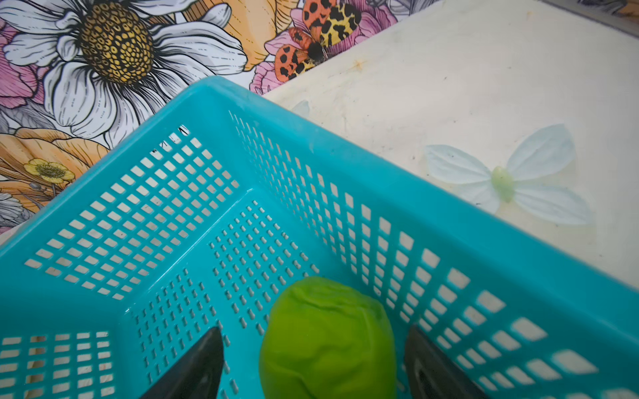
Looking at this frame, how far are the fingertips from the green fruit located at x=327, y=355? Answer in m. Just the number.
0.010
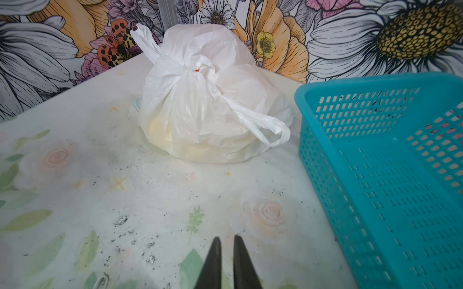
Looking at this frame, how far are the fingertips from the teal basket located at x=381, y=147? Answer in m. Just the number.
0.355
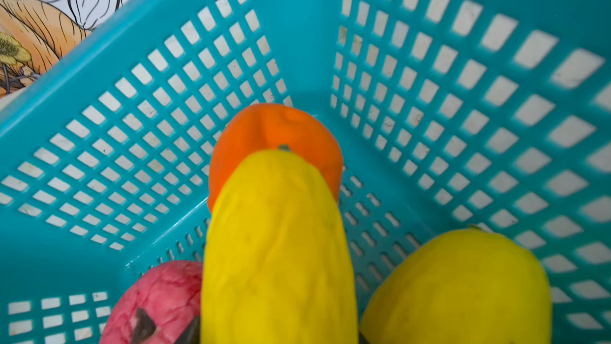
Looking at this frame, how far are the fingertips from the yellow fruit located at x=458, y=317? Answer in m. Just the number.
0.065
